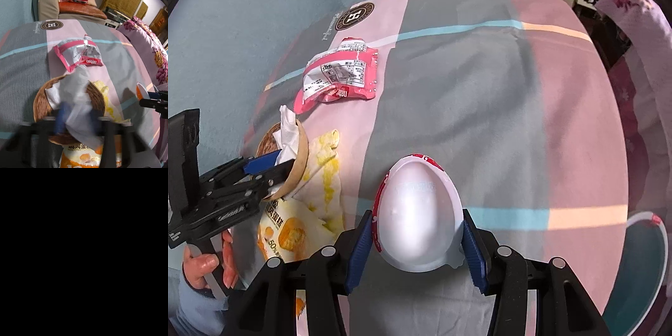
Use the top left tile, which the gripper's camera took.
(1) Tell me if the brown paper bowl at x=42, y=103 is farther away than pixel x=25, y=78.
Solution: No.
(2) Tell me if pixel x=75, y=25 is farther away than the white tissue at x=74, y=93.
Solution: Yes.
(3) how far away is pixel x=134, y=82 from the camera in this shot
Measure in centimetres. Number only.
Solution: 20.8
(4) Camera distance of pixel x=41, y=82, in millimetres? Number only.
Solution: 133
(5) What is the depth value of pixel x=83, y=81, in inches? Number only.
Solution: 4.2
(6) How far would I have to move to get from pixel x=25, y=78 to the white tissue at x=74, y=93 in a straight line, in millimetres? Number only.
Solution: 104
